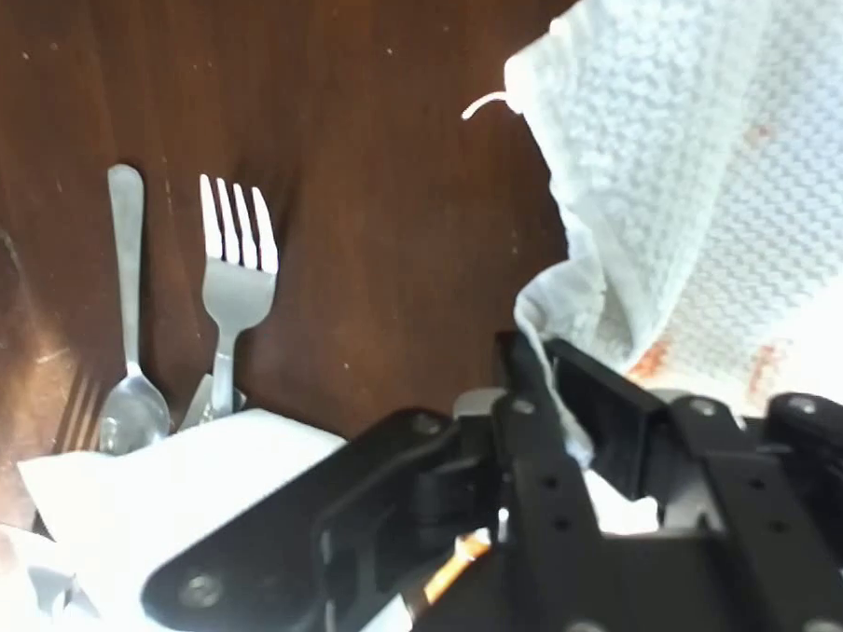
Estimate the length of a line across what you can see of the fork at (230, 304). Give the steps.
Physical size: about 2.7 cm
Endpoints: (203, 302), (271, 308)
Size in pixels = sqrt((271 - 203)^2 + (308 - 302)^2) = 68 px
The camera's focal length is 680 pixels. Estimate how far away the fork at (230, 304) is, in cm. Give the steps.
Depth = focal length * physical size / size in pixels = 680 * 2.7 / 68 = 27.0 cm
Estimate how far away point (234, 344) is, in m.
0.267
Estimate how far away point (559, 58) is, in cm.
16.9
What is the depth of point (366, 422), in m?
0.273
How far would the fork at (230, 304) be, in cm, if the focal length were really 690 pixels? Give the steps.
Depth = focal length * physical size / size in pixels = 690 * 2.7 / 68 = 27.4 cm
